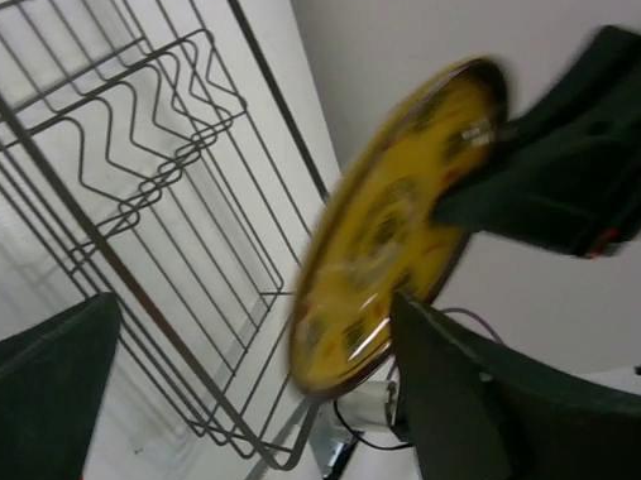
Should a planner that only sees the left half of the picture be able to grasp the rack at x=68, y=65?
Yes
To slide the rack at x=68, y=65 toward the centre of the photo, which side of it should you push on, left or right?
Left
